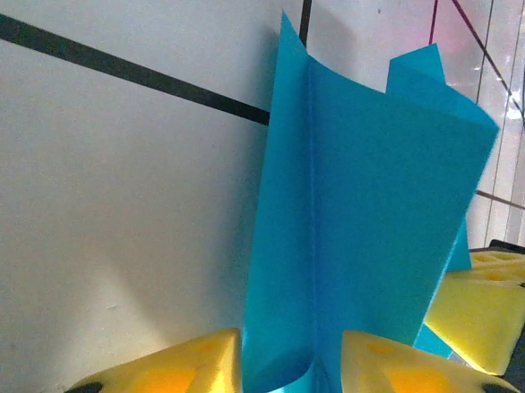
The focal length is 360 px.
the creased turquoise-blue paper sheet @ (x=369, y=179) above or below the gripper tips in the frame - above
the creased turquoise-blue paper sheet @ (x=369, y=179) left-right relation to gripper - right
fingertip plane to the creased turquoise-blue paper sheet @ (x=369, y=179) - 1.3 cm
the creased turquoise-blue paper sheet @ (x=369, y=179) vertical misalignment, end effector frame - 4.2 cm up
